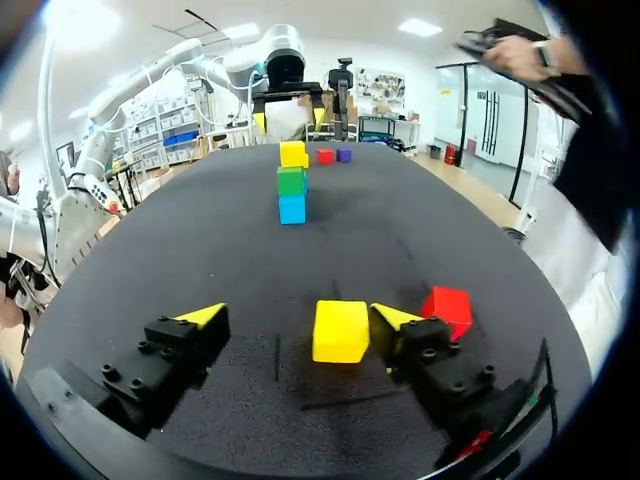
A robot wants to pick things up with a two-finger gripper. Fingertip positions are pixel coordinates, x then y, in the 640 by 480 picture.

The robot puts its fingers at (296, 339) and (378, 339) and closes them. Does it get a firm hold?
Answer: Yes

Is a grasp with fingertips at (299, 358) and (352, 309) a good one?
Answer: Yes

